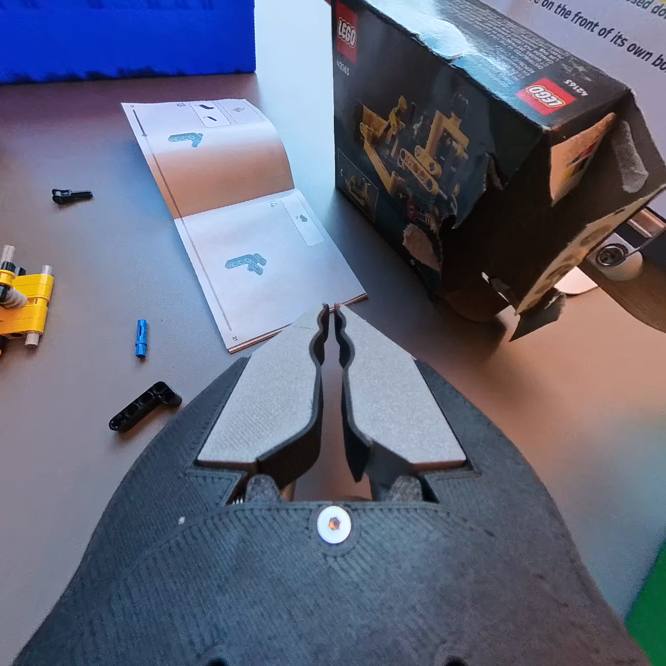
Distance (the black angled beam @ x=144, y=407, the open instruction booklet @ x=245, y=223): 0.146 metres
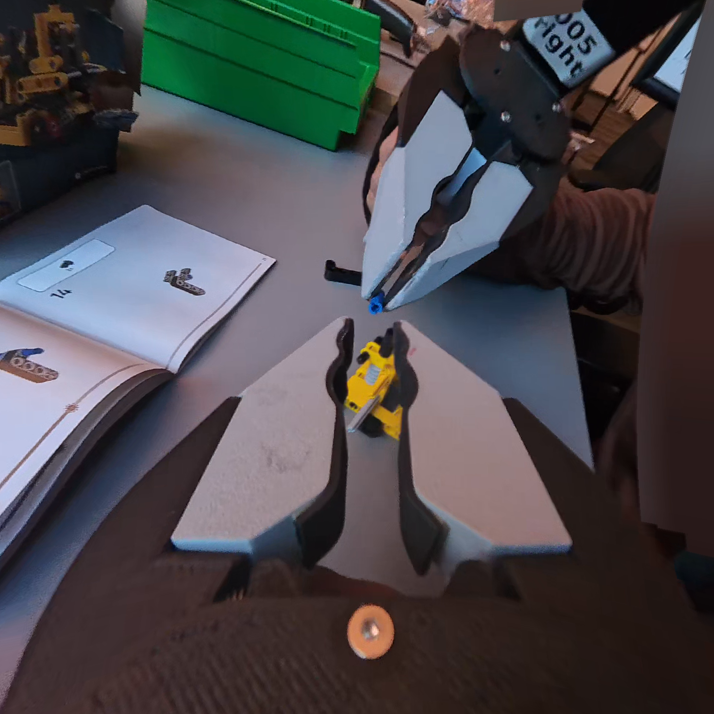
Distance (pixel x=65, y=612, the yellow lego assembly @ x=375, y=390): 0.152 metres
